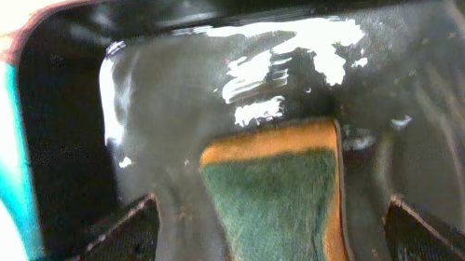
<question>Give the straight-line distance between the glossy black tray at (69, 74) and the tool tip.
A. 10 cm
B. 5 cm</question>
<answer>A</answer>
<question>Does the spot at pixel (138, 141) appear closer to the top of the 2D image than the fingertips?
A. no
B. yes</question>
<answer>B</answer>
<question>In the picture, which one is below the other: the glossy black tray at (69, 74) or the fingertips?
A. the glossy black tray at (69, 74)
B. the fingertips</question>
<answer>B</answer>
